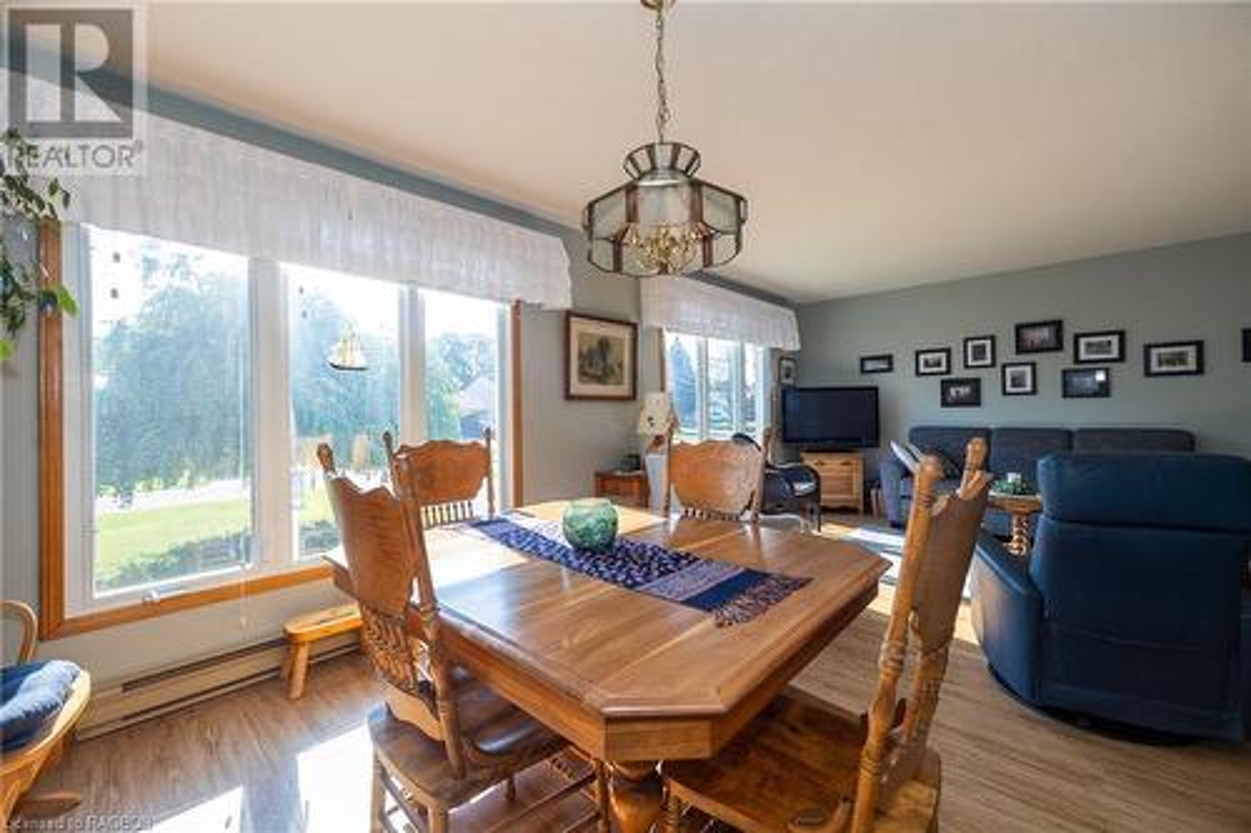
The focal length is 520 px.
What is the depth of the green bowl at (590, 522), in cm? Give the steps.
Edges: (561, 525), (619, 525)
Actual size ≈ 17.9 cm
Size in the image = 619 − 561 = 58 px
Distance = focal length × actual size ÷ size in the image = 520 × 17.9 ÷ 58 = 160.5 cm
